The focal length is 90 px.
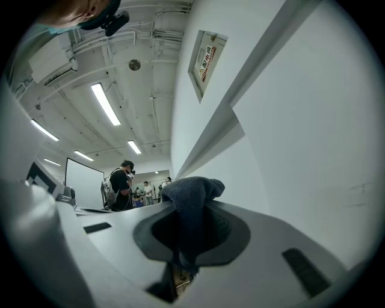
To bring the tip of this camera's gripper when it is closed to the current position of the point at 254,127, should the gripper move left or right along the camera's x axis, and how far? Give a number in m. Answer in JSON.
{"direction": "right", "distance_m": 0.245}

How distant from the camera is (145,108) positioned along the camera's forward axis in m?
2.180

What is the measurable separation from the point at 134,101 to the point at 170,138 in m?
1.798

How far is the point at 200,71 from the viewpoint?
0.621 metres

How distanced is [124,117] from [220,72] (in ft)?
9.771

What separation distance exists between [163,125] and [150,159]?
8.222 ft

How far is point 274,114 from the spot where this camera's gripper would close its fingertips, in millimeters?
352

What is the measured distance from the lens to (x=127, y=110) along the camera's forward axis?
6.597ft

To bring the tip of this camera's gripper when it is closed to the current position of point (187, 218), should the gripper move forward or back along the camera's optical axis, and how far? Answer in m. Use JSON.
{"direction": "back", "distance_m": 0.023}

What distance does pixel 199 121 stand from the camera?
699 millimetres

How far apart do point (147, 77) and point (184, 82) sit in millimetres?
1206

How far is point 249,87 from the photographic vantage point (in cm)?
29.0

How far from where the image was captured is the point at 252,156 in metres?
0.466

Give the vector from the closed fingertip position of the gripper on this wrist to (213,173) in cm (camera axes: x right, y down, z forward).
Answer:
(19.9, 15.3, 82.9)

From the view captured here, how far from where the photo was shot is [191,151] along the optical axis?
1.036 m

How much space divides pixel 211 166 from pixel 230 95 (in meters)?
0.724

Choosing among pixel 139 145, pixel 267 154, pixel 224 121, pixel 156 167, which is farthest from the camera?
pixel 156 167

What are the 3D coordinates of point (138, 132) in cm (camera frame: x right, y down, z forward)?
(-208.1, -78.3, 295.2)

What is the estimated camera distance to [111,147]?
10.785 feet

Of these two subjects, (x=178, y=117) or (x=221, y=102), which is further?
(x=178, y=117)

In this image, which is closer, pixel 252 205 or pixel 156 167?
pixel 252 205

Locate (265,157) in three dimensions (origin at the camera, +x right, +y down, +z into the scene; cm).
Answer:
(26.5, 1.2, 28.8)

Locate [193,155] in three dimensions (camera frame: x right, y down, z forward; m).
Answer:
(-0.029, 0.019, 1.175)

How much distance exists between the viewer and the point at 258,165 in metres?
0.322

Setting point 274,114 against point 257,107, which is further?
point 257,107

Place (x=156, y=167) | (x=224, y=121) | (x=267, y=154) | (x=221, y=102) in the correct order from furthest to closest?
(x=156, y=167)
(x=224, y=121)
(x=221, y=102)
(x=267, y=154)

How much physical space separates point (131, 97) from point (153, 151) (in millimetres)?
2945
